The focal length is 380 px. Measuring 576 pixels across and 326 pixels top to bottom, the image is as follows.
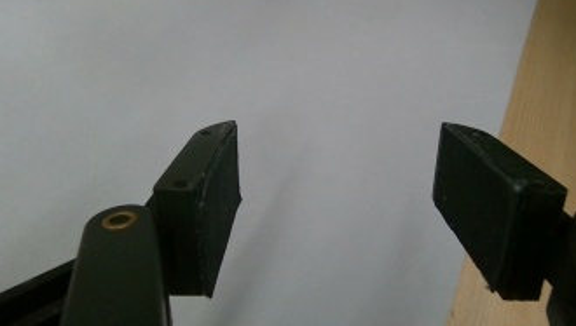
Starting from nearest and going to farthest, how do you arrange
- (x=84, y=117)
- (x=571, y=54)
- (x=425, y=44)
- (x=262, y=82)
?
(x=84, y=117) < (x=262, y=82) < (x=425, y=44) < (x=571, y=54)

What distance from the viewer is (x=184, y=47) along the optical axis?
0.633 ft

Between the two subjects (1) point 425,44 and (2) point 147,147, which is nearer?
(2) point 147,147

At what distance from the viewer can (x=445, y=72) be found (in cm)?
21.9

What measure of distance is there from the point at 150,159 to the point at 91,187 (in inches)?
1.02

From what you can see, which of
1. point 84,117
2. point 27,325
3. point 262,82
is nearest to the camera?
point 27,325

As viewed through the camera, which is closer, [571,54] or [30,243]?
[30,243]

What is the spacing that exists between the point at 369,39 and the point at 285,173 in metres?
0.100

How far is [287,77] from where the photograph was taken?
0.197 m

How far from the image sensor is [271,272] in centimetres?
16.1

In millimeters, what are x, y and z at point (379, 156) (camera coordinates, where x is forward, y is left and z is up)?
(190, -46, 4)

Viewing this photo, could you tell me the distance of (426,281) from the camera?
0.172 m

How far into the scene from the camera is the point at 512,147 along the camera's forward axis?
0.231m

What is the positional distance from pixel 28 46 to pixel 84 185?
77 millimetres

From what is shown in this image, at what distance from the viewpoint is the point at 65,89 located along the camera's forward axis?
17.4cm

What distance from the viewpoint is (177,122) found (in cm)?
17.7

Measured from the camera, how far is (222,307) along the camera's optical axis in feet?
0.501

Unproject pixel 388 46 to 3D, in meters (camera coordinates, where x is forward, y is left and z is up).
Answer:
(0.218, -0.059, 0.069)

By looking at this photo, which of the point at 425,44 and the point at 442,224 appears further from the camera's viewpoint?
the point at 425,44

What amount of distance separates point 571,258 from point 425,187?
0.403 ft

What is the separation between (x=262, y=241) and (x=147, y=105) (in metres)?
0.083

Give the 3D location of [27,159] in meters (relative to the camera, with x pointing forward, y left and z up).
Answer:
(0.160, 0.108, 0.002)

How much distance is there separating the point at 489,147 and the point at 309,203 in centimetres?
9.8
